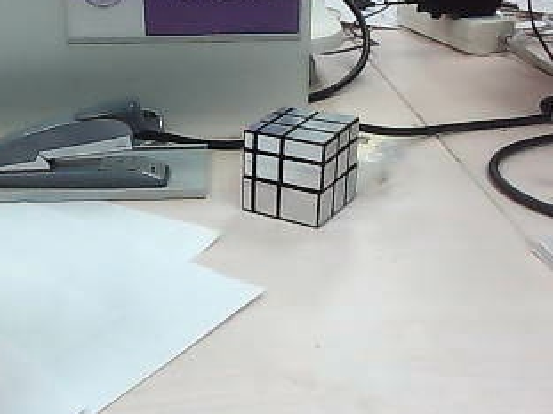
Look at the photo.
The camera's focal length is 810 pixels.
What's the camera depth reading for the surface at (x=400, y=121) (mm)? A rough figure will do.
Answer:
The distance between the camera and the surface at (x=400, y=121) comes out to 703 millimetres.
How far does the surface at (x=22, y=203) lie from the point of view of this shot (mm)? A rough figure will do.
Answer:
The camera is separated from the surface at (x=22, y=203) by 544 millimetres.
What distance is there between the surface at (x=493, y=141) and the surface at (x=386, y=199) (mm)? A rough figure will do.
Answer:
Measured in 3D, the distance from the surface at (x=493, y=141) to the surface at (x=386, y=199) is 146 millimetres.
Q: distance between the surface at (x=82, y=144) and the surface at (x=22, y=203) (mm)? A rough figure will do.
Answer:
The distance separating the surface at (x=82, y=144) and the surface at (x=22, y=203) is roughly 59 millimetres.
Depth ordering question: the surface at (x=493, y=141) in front of the surface at (x=384, y=302) relative to the camera?
Answer:
no
